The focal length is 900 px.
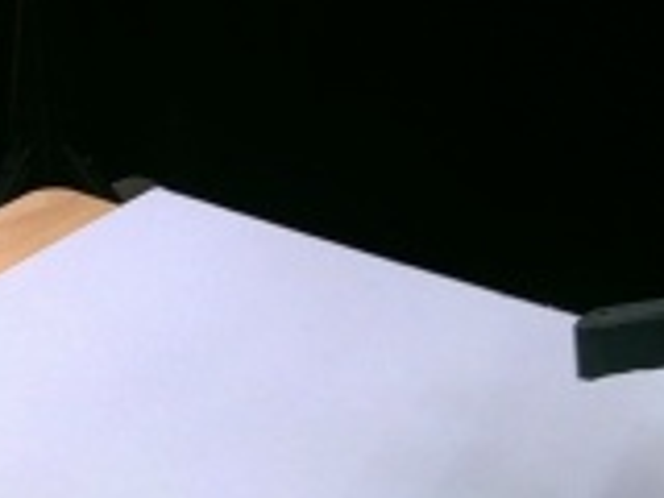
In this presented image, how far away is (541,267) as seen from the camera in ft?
4.127

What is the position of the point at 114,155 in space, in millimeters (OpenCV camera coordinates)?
(-389, -166, 1571)

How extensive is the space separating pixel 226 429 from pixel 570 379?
0.173 meters

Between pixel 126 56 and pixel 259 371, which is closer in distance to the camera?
pixel 259 371

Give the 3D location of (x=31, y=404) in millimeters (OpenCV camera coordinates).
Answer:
(-141, 73, 406)

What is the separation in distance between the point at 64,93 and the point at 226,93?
272mm

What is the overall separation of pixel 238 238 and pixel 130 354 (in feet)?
0.451

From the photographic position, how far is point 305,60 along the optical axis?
4.206 feet

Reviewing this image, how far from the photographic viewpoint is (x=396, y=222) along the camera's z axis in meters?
1.336

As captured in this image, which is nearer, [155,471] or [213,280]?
[155,471]

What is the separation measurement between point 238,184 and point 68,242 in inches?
35.77

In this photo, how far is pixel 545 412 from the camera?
437 millimetres

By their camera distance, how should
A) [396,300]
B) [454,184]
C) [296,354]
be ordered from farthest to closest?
1. [454,184]
2. [396,300]
3. [296,354]

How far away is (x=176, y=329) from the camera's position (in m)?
0.472

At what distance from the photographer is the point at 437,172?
1263mm

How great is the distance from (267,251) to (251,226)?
3.2cm

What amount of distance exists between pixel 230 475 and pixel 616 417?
18.2 centimetres

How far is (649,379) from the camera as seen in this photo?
46.8 centimetres

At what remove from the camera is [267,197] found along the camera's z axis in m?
1.431

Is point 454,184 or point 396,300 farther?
point 454,184

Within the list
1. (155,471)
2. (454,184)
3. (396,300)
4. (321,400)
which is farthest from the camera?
(454,184)

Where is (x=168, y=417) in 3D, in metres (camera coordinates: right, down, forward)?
(-0.076, 0.078, 0.408)

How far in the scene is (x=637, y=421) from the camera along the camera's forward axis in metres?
0.436
